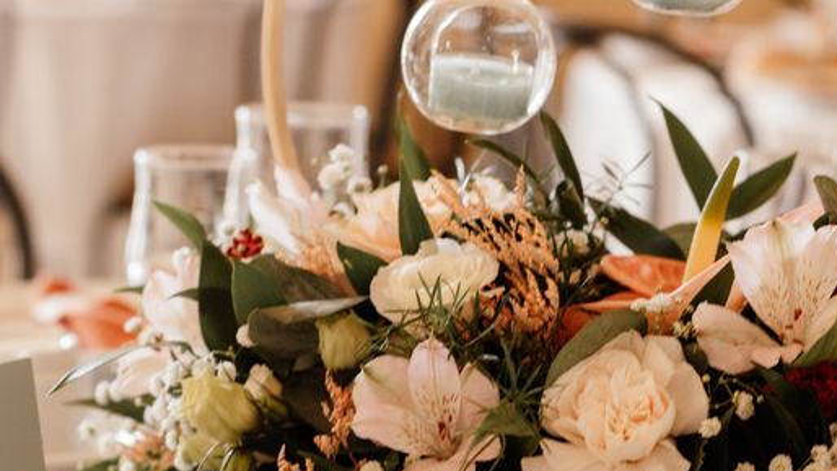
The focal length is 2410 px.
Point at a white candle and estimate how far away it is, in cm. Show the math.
Position in the image: (479, 90)
Edge pixels: (430, 87), (531, 95)
Size in the image = sqrt((531 - 430)^2 + (95 - 87)^2) = 101 px
Real size: about 4.1 cm
Distance = focal length * real size / size in the image = 2410 * 4.1 / 101 = 97.8 cm
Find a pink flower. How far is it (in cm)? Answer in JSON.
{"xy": [790, 299], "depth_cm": 87.4}
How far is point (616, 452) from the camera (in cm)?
84.1
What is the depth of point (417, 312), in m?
0.88
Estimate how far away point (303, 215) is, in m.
0.97
